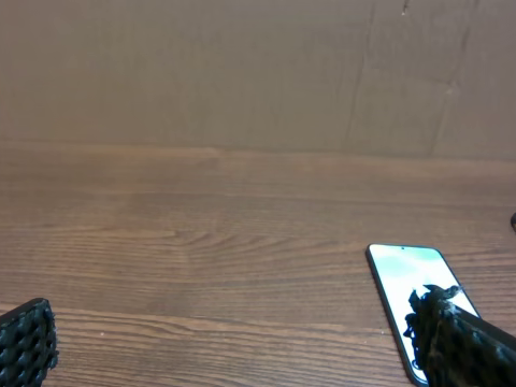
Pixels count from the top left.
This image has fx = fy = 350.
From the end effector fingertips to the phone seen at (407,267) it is 0.31 m.
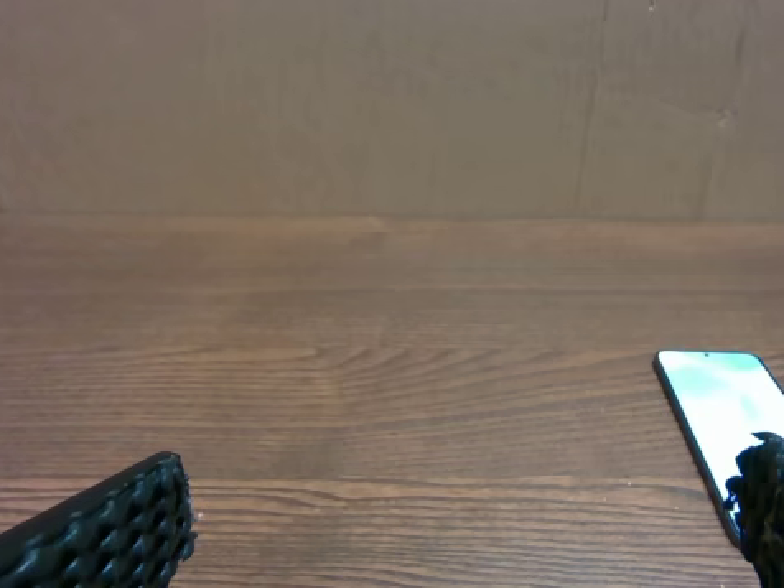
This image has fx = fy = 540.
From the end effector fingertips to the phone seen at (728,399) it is 0.31 m.
